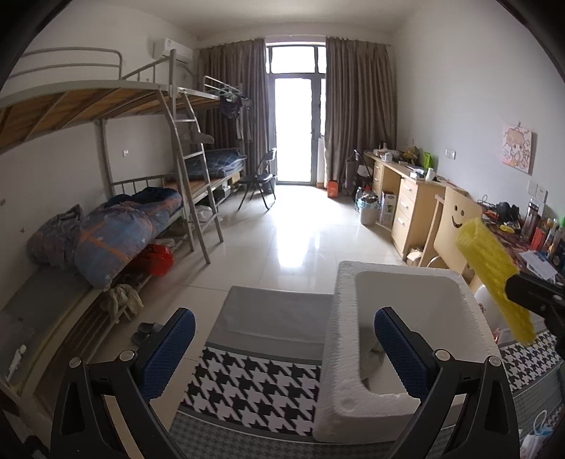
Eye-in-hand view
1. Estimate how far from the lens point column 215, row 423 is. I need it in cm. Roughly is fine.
approx. 20 centimetres
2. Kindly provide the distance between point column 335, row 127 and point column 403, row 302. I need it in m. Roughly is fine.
approx. 3.44 metres
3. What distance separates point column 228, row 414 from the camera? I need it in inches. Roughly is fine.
approx. 9 inches
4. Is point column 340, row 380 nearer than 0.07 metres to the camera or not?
no
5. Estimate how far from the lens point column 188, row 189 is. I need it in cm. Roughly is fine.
approx. 145 centimetres
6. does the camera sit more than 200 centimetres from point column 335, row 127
yes
